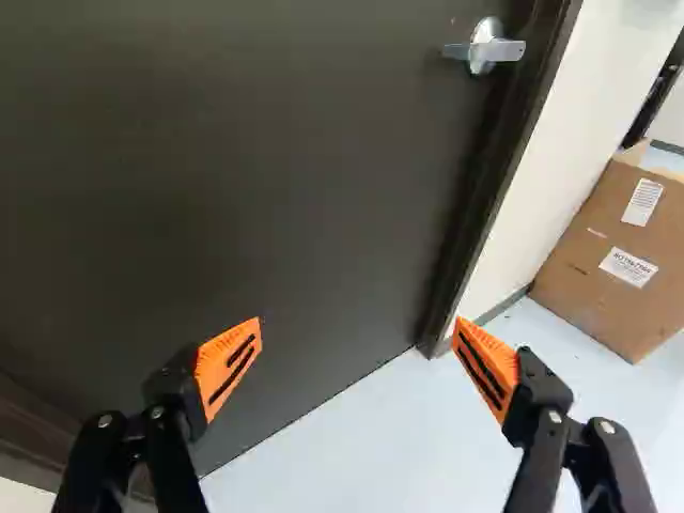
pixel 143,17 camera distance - 23 cm
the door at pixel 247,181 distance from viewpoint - 36 cm
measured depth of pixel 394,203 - 53 cm
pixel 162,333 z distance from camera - 41 cm
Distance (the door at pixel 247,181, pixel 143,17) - 18 cm
